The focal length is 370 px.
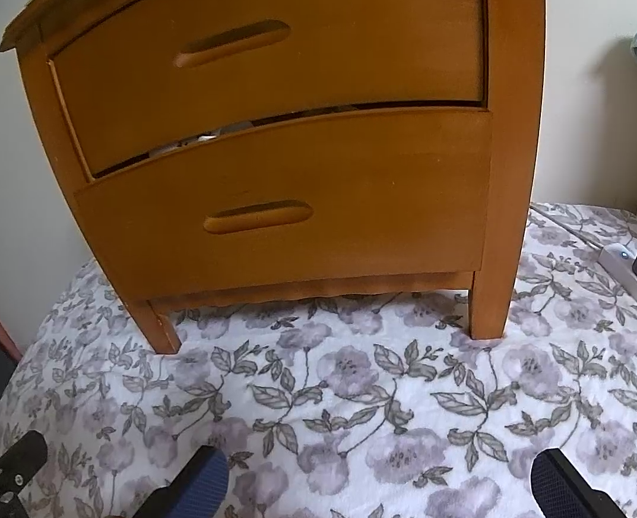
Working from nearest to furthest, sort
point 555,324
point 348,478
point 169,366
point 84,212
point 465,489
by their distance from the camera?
point 465,489
point 348,478
point 84,212
point 555,324
point 169,366

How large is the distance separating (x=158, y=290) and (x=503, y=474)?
402mm

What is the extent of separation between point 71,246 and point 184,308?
30.15 inches

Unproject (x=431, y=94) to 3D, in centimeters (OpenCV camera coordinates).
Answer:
(8.2, -13.5, 26.1)

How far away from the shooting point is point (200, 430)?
368mm

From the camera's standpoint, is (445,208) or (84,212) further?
(84,212)

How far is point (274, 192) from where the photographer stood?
29.8 centimetres

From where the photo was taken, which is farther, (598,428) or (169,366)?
(169,366)

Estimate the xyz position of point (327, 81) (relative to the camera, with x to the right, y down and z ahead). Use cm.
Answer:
(0.2, -14.3, 26.8)

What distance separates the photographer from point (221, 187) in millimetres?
300

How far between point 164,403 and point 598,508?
1.505 ft

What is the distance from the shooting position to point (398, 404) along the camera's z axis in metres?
0.346

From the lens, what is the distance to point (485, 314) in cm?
36.9

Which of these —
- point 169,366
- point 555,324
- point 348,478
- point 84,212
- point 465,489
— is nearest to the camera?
point 465,489

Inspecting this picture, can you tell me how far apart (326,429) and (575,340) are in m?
0.318

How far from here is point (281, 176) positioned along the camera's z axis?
0.289 metres

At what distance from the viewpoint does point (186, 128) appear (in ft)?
0.992

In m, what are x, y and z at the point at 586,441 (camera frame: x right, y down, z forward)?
(0.263, 0.169, 0.254)

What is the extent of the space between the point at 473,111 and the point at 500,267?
0.164m

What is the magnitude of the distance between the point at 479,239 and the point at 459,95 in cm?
13.2

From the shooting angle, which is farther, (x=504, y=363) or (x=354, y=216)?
(x=504, y=363)

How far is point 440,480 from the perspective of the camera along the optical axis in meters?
0.270

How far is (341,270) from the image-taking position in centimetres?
33.8
